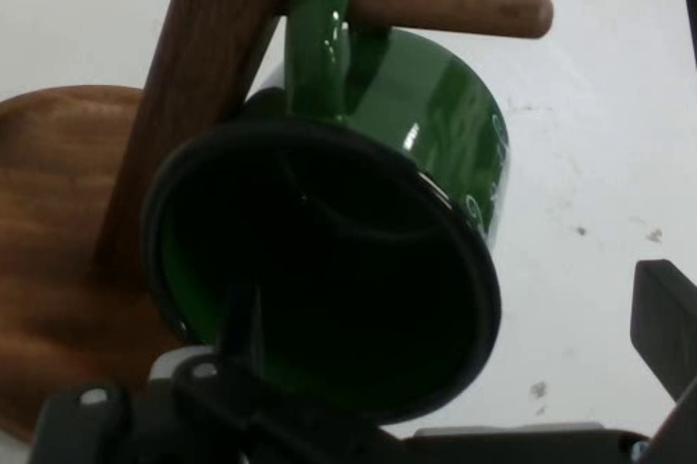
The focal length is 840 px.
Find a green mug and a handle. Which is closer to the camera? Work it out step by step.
Green mug: pixel (347, 195), depth ≈ 25.4 cm
Handle: pixel (315, 57), depth ≈ 18.7 cm
Depths: 18.7 < 25.4
Answer: handle
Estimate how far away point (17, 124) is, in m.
0.31
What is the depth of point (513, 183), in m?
0.42
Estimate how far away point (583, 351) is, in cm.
37.1
